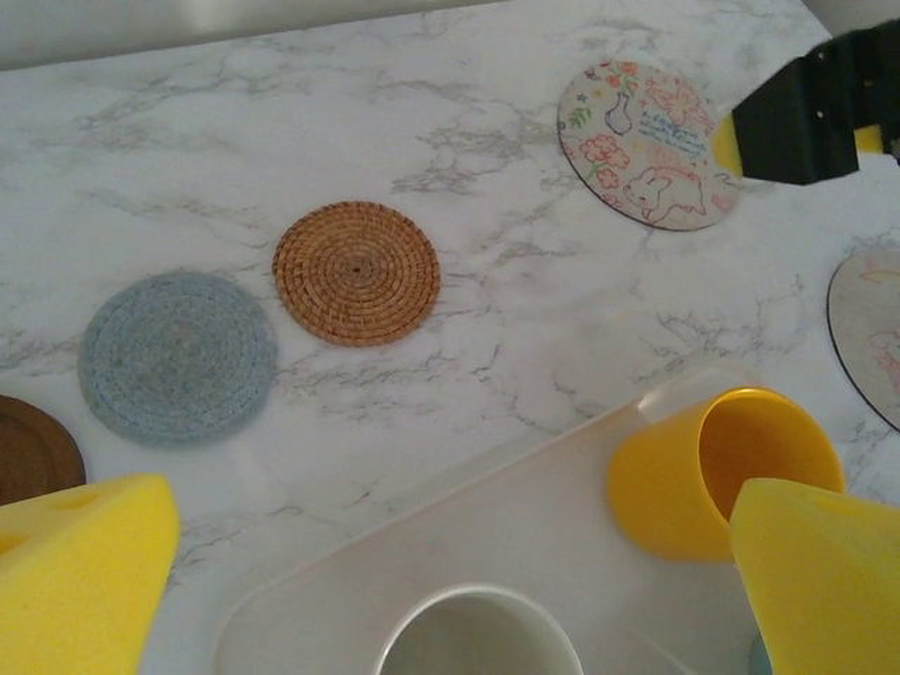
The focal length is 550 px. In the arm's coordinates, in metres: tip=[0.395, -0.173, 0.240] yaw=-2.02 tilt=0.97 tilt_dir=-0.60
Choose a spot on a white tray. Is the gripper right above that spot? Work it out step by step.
White tray: pixel (523, 523)
Where the gripper would land: (361, 563)
Offset right in the image ≈ 0.092 m
Offset up in the image ≈ 0.024 m
Image right, in the arm's axes = (cos(yaw), sin(yaw)) = (cos(-2.02), sin(-2.02)) = (-0.434, -0.901)
Image up, in the arm's axes = (-sin(yaw), cos(yaw)) = (0.901, -0.434)
Move = offset right × image right + offset up × image up = 0.092 × (-0.434, -0.901) + 0.024 × (0.901, -0.434) = (-0.018, -0.093) m
New position = tip + move = (0.395, -0.173) + (-0.018, -0.093) = (0.377, -0.266) m
Length of the move = √((-0.018)² + (-0.093)²) = 0.095 m
Lined up (within 0.02 m)? 0.095 ≥ 0.02, so no
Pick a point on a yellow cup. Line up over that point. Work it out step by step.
Yellow cup: pixel (677, 477)
Where the gripper would land: (361, 563)
Offset right in the image ≈ 0.141 m
Offset up in the image ≈ 0.038 m
Image right, in the arm's axes = (cos(yaw), sin(yaw)) = (cos(-2.02), sin(-2.02)) = (-0.434, -0.901)
Image up, in the arm's axes = (-sin(yaw), cos(yaw)) = (0.901, -0.434)
Move = offset right × image right + offset up × image up = 0.141 × (-0.434, -0.901) + 0.038 × (0.901, -0.434) = (-0.027, -0.144) m
New position = tip + move = (0.395, -0.173) + (-0.027, -0.144) = (0.368, -0.317) m
Length of the move = √((-0.027)² + (-0.144)²) = 0.147 m
Lined up already (within 0.02 m)? 0.147 ≥ 0.02, so no
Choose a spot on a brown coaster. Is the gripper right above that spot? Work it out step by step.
Brown coaster: pixel (42, 463)
Where the gripper would land: (361, 563)
Offset right in the image ≈ -0.164 m
Offset up in the image ≈ 0.042 m
Image right, in the arm's axes = (cos(yaw), sin(yaw)) = (cos(-2.02), sin(-2.02)) = (-0.434, -0.901)
Image up, in the arm's axes = (-sin(yaw), cos(yaw)) = (0.901, -0.434)
Move = offset right × image right + offset up × image up = -0.164 × (-0.434, -0.901) + 0.042 × (0.901, -0.434) = (0.109, 0.130) m
New position = tip + move = (0.395, -0.173) + (0.109, 0.130) = (0.504, -0.043) m
Length of the move = √(0.109² + 0.130²) = 0.170 m
Lined up (within 0.02 m)? 0.170 ≥ 0.02, so no
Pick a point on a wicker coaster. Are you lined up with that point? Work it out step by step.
Wicker coaster: pixel (355, 266)
Where the gripper would land: (361, 563)
Offset right in the image ≈ -0.019 m
Offset up in the image ≈ 0.181 m
Image right, in the arm's axes = (cos(yaw), sin(yaw)) = (cos(-2.02), sin(-2.02)) = (-0.434, -0.901)
Image up, in the arm's axes = (-sin(yaw), cos(yaw)) = (0.901, -0.434)
Move = offset right × image right + offset up × image up = -0.019 × (-0.434, -0.901) + 0.181 × (0.901, -0.434) = (0.171, -0.061) m
New position = tip + move = (0.395, -0.173) + (0.171, -0.061) = (0.566, -0.234) m
Length of the move = √(0.171² + (-0.061)²) = 0.182 m
Lined up (within 0.02 m)? 0.182 ≥ 0.02, so no
